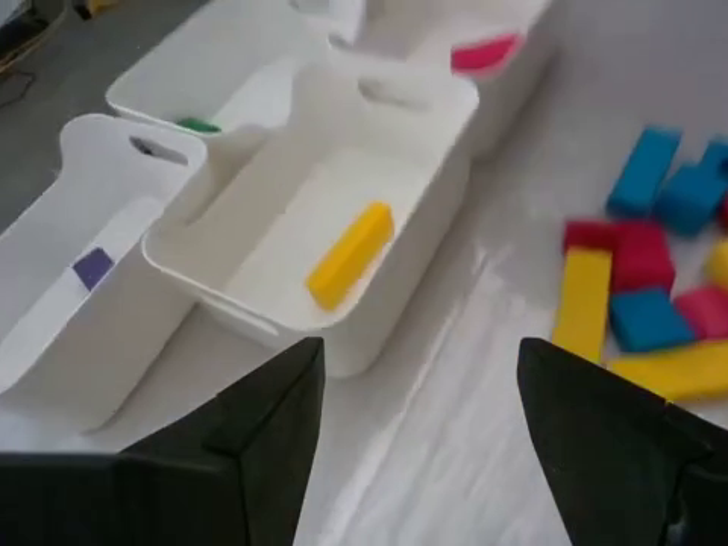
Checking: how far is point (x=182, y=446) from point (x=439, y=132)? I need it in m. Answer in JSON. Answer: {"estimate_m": 0.319}
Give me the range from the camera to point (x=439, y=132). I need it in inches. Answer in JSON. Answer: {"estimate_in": 13.7}
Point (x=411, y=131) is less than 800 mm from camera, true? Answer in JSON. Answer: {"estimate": true}
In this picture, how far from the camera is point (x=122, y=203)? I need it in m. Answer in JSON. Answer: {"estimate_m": 0.413}
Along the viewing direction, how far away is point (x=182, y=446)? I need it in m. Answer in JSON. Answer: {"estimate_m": 0.062}
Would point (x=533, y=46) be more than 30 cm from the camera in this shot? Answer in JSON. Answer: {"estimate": true}
